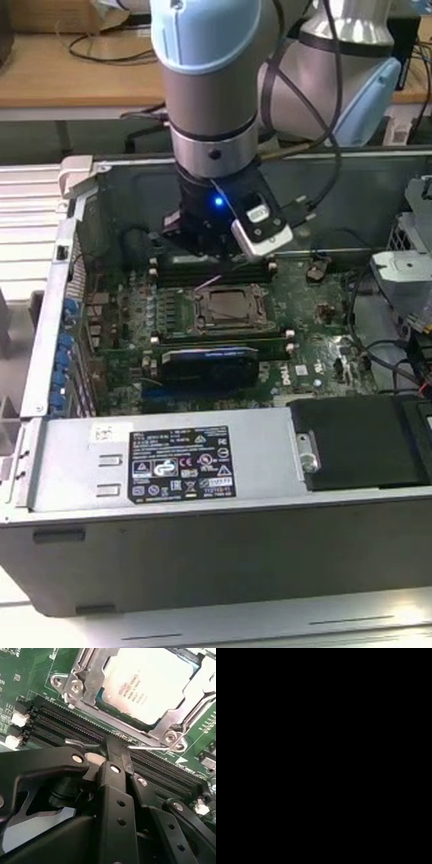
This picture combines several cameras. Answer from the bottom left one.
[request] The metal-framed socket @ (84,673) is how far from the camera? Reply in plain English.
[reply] From where the picture was taken, the metal-framed socket @ (84,673) is about 15.5 centimetres away.
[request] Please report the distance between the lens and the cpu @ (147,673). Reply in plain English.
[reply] In this image, the depth of the cpu @ (147,673) is roughly 14.6 centimetres.
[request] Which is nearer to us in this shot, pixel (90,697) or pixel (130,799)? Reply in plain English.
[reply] Of the two, pixel (90,697) and pixel (130,799), the one nearest the camera is pixel (130,799).
